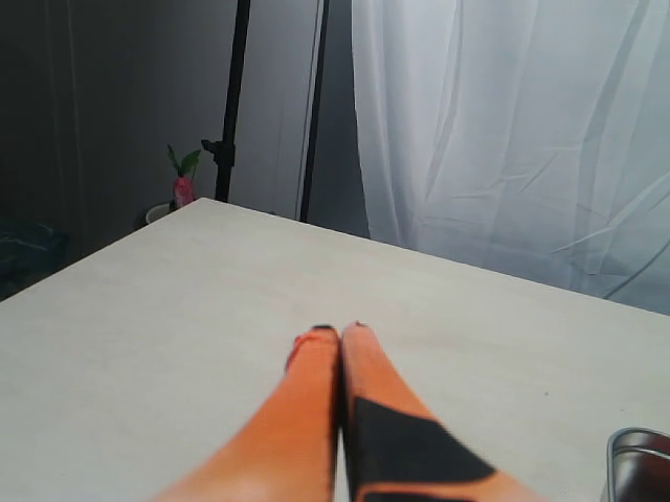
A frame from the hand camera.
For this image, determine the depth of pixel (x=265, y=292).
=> 0.555 m
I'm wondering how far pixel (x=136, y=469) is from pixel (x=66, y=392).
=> 0.093 m
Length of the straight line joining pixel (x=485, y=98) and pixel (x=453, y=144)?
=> 0.075 m
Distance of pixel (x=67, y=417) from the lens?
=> 0.365 m
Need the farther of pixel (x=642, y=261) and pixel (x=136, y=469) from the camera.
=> pixel (x=642, y=261)
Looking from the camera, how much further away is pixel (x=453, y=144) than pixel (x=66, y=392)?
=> 0.355 m
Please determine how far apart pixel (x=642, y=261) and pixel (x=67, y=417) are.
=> 0.710 m
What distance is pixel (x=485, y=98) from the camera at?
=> 0.706 m
